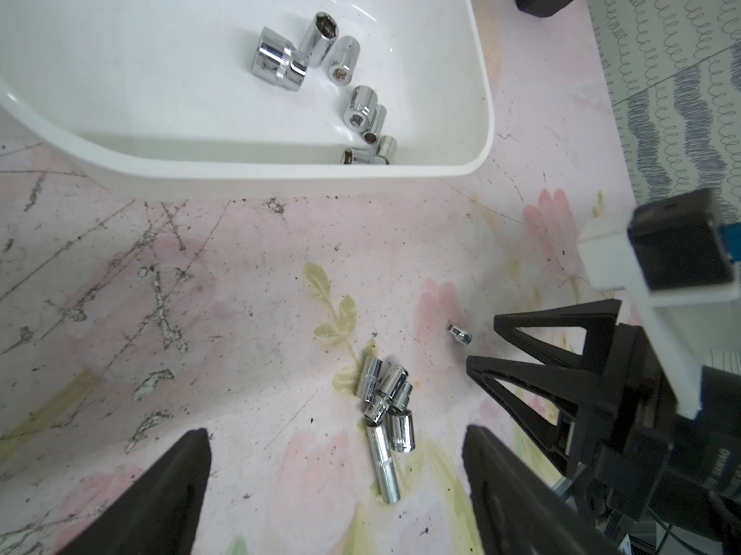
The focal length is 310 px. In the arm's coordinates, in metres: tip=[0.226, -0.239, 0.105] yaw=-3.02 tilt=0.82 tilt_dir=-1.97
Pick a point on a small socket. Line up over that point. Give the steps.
Small socket: pixel (343, 58)
Going straight down, the gripper lands at: (259, 401)
Offset right in the picture ≈ 0.043 m
Offset up in the picture ≈ 0.212 m
Picture right, in the arm's axes = (cos(yaw), sin(yaw)) = (cos(-3.02), sin(-3.02)) = (-0.993, -0.121)
Picture up, in the arm's axes = (-sin(yaw), cos(yaw)) = (0.121, -0.993)
Move = offset right × picture right + offset up × picture up = 0.043 × (-0.993, -0.121) + 0.212 × (0.121, -0.993) = (-0.017, -0.216) m
New position = tip + move = (0.226, -0.239) + (-0.017, -0.216) = (0.209, -0.455) m
Length of the move = √((-0.017)² + (-0.216)²) = 0.217 m
Lined up already (within 0.02 m)? 0.217 ≥ 0.02, so no
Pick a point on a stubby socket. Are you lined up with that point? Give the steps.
Stubby socket: pixel (279, 62)
Going straight down, the gripper lands at: (259, 401)
Offset right in the picture ≈ -0.003 m
Offset up in the picture ≈ 0.190 m
Picture right, in the arm's axes = (cos(yaw), sin(yaw)) = (cos(-3.02), sin(-3.02)) = (-0.993, -0.121)
Picture up, in the arm's axes = (-sin(yaw), cos(yaw)) = (0.121, -0.993)
Move = offset right × picture right + offset up × picture up = -0.003 × (-0.993, -0.121) + 0.190 × (0.121, -0.993) = (0.026, -0.188) m
New position = tip + move = (0.226, -0.239) + (0.026, -0.188) = (0.252, -0.427) m
Length of the move = √(0.026² + (-0.188)²) = 0.190 m
Lined up (within 0.02 m)? 0.190 ≥ 0.02, so no
